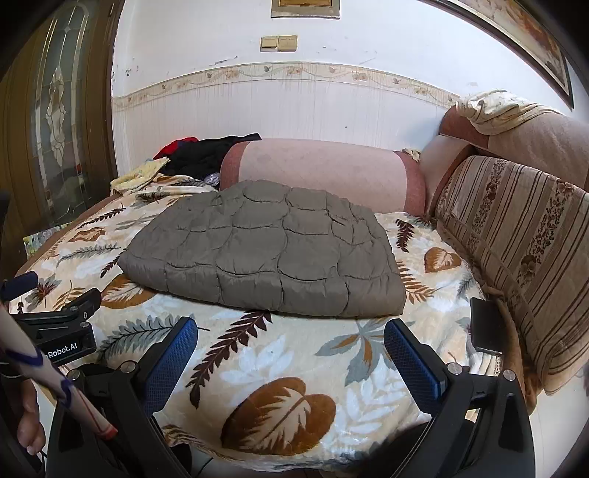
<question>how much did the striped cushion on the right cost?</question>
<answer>i can't tell its price from a photo.</answer>
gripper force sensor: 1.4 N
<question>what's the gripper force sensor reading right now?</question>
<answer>it's reading 1.4 N.</answer>
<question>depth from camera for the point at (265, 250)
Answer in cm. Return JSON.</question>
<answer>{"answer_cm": 35.6}</answer>
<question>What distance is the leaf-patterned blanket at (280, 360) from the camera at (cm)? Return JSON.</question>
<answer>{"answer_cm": 28.5}</answer>
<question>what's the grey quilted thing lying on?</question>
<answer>it's lying on a cream cover with a leaf pattern.</answer>
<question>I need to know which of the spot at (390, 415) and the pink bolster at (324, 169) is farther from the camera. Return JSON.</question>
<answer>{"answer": "pink bolster at (324, 169)"}</answer>
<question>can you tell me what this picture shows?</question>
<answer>a gripper with two blue-padded jaws is facing a leaf-patterned cover with a puffy grey quilted item on it, with pink padded cushions and a striped cushion around it and a pile of clothes or cloth at the back left.</answer>
